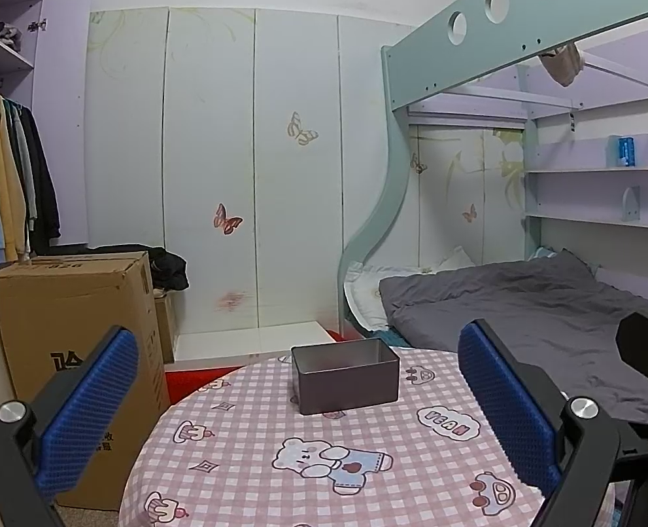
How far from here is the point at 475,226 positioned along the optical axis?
2008mm

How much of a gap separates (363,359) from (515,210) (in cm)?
180.6

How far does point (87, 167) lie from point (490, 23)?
1.618 metres

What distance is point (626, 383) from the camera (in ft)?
2.556

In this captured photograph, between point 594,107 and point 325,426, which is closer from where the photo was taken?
point 325,426

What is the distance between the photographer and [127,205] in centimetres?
154.4

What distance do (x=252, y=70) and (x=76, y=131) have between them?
0.802 metres

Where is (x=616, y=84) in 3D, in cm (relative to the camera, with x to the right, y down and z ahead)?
(137.5, -75.6, 137.1)

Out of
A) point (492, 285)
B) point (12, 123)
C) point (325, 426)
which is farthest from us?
point (492, 285)

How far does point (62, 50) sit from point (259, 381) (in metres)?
1.588

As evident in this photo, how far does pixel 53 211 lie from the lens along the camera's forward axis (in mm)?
1306

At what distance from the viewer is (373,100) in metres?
1.758

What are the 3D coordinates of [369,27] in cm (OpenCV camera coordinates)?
(23.3, -112.2, 170.0)

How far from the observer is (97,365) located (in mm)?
90

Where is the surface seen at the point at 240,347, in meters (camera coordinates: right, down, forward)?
(-0.324, 0.337, 1.564)

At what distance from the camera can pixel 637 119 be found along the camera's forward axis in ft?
4.336

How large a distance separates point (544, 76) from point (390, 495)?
223.1 cm

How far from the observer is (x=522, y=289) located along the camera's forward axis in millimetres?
1585

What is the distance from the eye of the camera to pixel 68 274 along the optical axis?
0.882 meters

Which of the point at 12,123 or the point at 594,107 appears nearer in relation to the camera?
the point at 12,123

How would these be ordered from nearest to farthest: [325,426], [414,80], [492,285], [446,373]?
[325,426]
[446,373]
[414,80]
[492,285]

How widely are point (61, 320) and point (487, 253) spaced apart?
1.952m

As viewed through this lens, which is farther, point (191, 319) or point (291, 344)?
point (191, 319)
